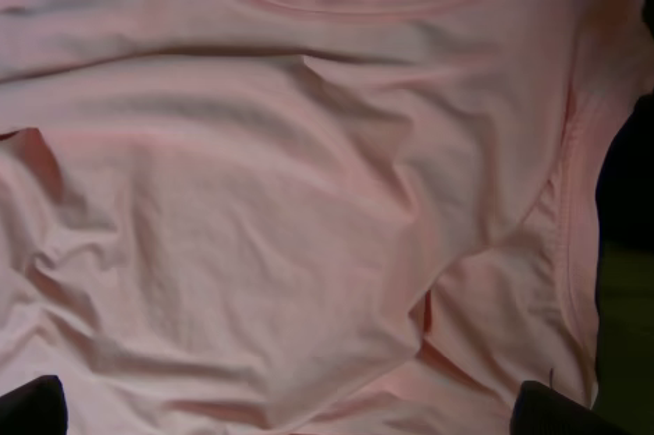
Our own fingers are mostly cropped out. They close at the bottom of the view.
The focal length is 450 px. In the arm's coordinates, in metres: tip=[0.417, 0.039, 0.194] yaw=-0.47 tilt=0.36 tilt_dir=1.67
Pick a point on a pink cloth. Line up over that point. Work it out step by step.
Pink cloth: pixel (176, 186)
Where the gripper would land: (352, 263)
Offset right in the picture ≈ -0.121 m
Offset up in the picture ≈ 0.048 m
Picture right, in the arm's axes = (cos(yaw), sin(yaw)) = (cos(-0.47), sin(-0.47)) = (0.892, -0.453)
Picture up, in the arm's axes = (-sin(yaw), cos(yaw)) = (0.453, 0.892)
Move = offset right * picture right + offset up * picture up = -0.121 * (0.892, -0.453) + 0.048 * (0.453, 0.892) = (-0.086, 0.098) m
New position = tip + move = (0.417, 0.039) + (-0.086, 0.098) = (0.331, 0.137) m
Length of the move = sqrt((-0.086)^2 + 0.098^2) = 0.130 m
Lined up before the move (within 0.02 m)? 0.130 >= 0.02, so no
